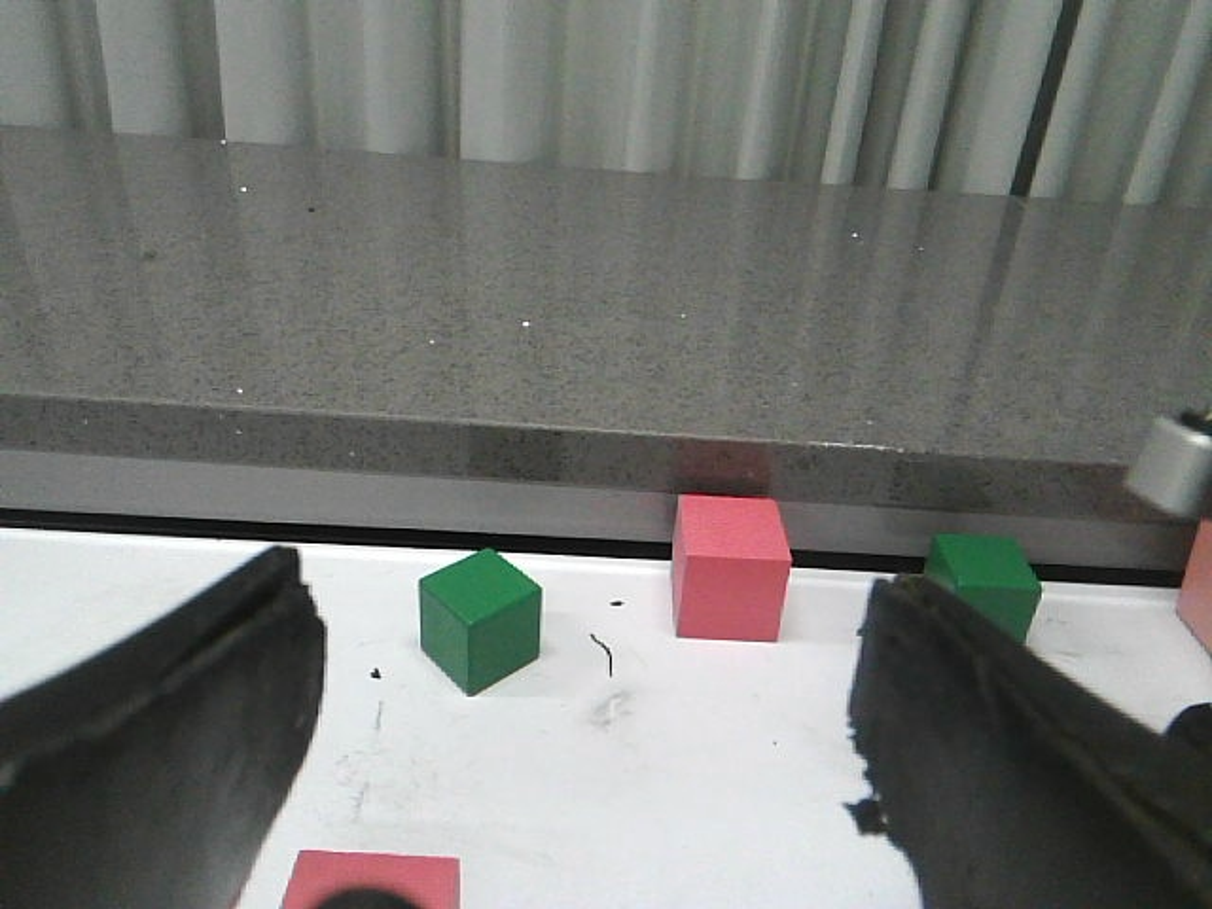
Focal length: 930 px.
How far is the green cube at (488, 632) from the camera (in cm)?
50.3
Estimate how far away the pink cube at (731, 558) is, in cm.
54.5
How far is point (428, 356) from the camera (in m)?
0.64
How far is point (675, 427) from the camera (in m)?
0.57
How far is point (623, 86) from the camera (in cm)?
110.2
